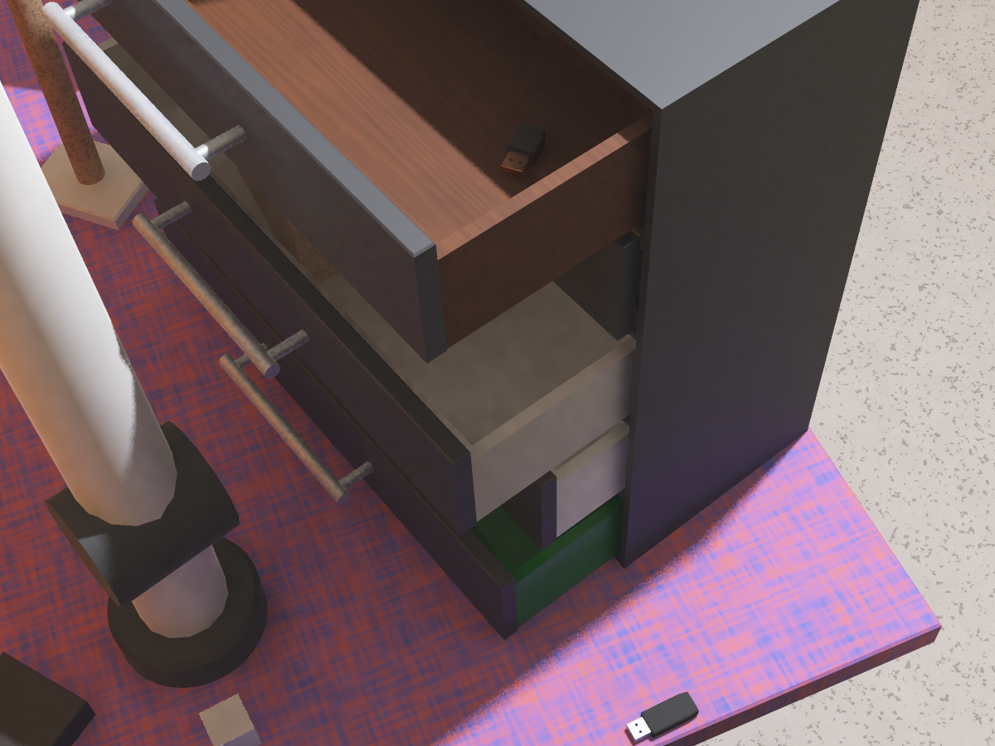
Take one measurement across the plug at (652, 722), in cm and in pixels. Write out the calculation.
Real span: about 4.7 cm
Edge pixels: (630, 733), (693, 702)
Span in the image = sqrt((693 - 630)^2 + (733 - 702)^2) = 70 px
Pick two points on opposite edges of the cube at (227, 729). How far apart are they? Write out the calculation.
Real span: about 2.8 cm
Edge pixels: (209, 738), (250, 718)
Span in the image = sqrt((250 - 209)^2 + (738 - 718)^2) = 46 px
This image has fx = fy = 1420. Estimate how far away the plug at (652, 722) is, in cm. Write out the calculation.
Distance from the camera = focal length * real span / span in the image = 1420 * 4.7 / 70 = 95.3 cm
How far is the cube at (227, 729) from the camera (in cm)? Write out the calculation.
Distance from the camera = focal length * real span / span in the image = 1420 * 2.8 / 46 = 86.4 cm
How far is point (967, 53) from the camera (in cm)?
251.7
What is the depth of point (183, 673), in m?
0.933
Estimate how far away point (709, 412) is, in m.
0.909
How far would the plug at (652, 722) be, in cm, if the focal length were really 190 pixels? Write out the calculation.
Distance from the camera = focal length * real span / span in the image = 190 * 4.7 / 70 = 12.8 cm
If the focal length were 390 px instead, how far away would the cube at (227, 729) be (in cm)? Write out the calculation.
Distance from the camera = focal length * real span / span in the image = 390 * 2.8 / 46 = 23.7 cm
